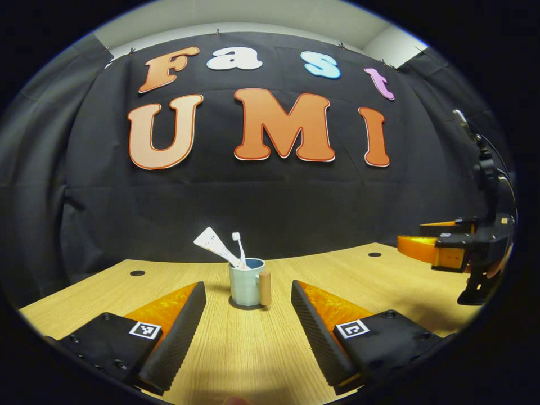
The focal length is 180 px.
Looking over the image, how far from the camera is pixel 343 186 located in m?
0.651

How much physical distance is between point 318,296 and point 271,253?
0.535m

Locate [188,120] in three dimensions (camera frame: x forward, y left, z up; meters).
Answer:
(0.490, 0.257, 0.309)

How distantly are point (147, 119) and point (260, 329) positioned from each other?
0.754 m

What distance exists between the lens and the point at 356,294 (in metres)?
0.359

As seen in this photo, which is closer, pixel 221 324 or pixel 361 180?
pixel 221 324

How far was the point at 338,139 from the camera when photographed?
0.607m

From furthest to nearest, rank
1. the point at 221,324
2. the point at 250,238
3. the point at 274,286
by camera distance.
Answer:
the point at 250,238
the point at 274,286
the point at 221,324

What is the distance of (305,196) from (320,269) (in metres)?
0.287

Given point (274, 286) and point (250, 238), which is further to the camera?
point (250, 238)

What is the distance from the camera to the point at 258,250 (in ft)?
2.035

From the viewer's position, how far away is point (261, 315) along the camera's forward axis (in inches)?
12.08

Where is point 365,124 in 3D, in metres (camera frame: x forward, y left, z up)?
(0.620, -0.416, 0.374)

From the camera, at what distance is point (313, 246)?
673mm

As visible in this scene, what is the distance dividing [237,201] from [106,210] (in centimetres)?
50.0

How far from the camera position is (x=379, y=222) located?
0.750m

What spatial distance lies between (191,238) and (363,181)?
702mm

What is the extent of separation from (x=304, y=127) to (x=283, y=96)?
0.153 metres

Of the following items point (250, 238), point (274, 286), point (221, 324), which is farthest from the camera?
point (250, 238)

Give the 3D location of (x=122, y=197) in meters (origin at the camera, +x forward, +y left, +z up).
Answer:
(0.475, 0.511, 0.023)

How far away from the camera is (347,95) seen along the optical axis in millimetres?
583

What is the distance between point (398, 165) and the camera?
70.2 centimetres

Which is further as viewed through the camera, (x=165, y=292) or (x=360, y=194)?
(x=360, y=194)
